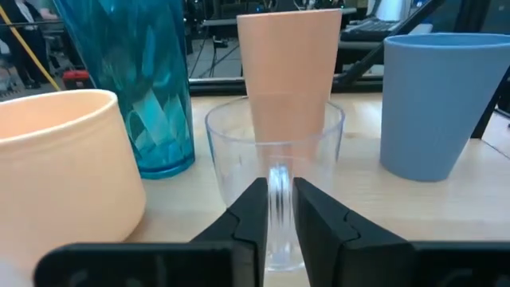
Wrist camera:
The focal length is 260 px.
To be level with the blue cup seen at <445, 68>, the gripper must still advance 74 mm.
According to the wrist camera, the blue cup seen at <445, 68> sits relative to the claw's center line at 47 mm up.
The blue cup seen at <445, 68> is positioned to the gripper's right.
